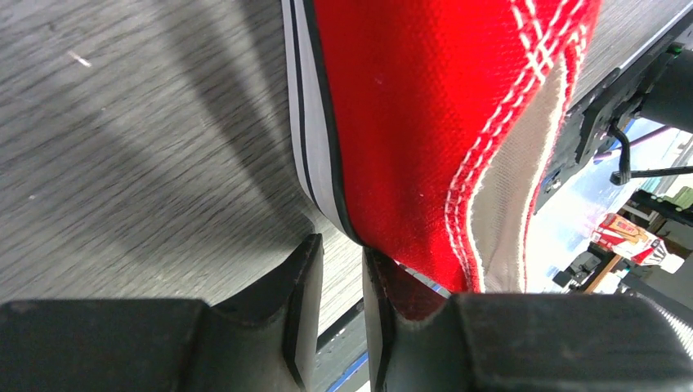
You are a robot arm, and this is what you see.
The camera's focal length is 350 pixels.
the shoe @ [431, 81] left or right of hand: right
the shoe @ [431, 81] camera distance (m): 0.070
